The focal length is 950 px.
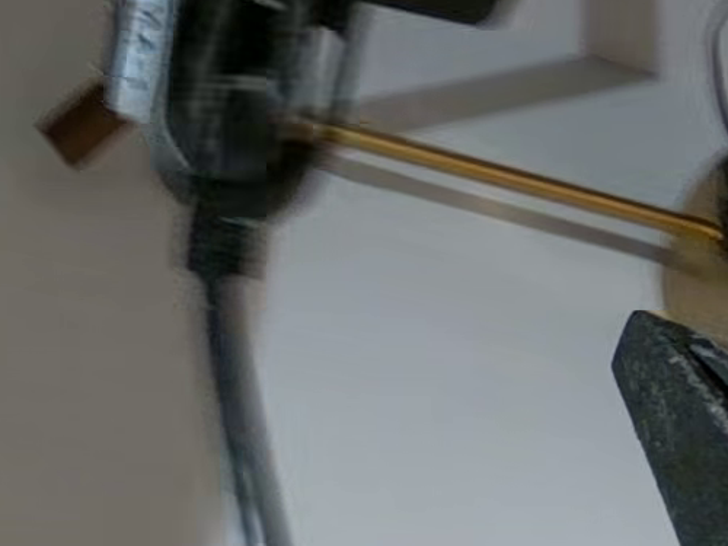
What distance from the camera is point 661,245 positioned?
0.700m

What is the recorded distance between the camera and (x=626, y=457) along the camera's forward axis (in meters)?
0.577

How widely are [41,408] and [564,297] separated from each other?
1.123 feet

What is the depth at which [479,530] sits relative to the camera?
511mm

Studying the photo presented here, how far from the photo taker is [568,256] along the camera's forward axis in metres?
0.665

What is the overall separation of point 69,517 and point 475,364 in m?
0.260

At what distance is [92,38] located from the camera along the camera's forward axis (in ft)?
2.083

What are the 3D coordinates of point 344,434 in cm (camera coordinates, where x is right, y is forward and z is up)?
(-1.2, 51.8, -8.8)

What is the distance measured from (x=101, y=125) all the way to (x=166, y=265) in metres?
0.089

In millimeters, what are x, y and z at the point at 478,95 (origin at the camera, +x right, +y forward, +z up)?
(79, 747, 129)

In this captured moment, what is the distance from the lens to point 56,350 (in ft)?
1.587

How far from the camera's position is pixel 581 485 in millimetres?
554

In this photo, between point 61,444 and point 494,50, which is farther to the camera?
point 494,50

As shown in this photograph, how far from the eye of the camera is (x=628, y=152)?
0.764 metres

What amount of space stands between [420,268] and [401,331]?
0.053 m

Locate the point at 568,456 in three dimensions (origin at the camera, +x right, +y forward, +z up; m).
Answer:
(0.113, 0.563, -0.105)

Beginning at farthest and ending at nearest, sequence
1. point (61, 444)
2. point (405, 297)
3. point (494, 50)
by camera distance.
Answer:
point (494, 50) → point (405, 297) → point (61, 444)

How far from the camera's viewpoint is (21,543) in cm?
41.4

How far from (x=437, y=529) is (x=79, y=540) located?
0.188m

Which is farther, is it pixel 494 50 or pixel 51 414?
pixel 494 50

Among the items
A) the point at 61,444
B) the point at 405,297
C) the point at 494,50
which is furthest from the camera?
the point at 494,50

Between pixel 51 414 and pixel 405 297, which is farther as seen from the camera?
pixel 405 297

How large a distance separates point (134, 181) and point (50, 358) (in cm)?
14.1
